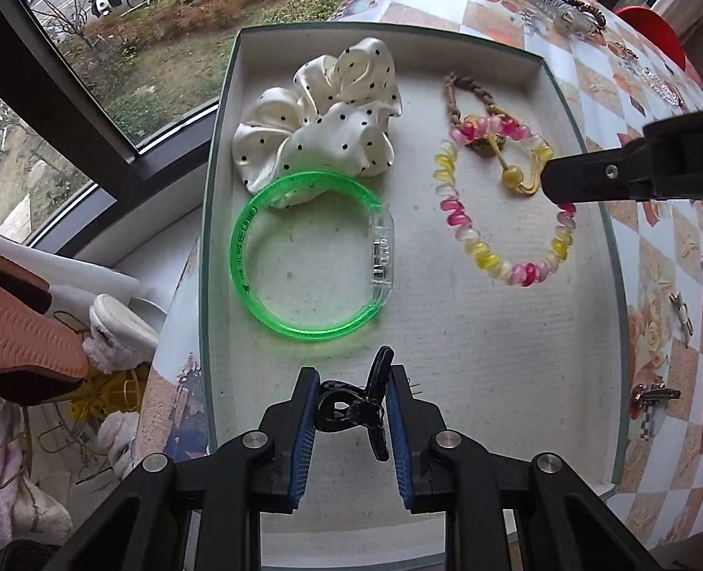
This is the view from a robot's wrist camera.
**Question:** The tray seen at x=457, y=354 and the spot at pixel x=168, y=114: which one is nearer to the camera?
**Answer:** The tray seen at x=457, y=354 is nearer.

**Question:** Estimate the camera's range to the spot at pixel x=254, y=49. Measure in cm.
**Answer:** About 16.2 cm.

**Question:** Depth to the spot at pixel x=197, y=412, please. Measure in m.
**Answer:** Maybe 0.150 m.

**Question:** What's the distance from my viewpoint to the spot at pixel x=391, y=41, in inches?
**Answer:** Depth: 6.7 in.

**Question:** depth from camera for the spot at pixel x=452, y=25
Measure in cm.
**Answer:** It's roughly 21.3 cm from the lens.

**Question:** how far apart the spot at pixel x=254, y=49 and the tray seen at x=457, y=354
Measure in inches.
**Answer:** Best guess: 8.4 in.

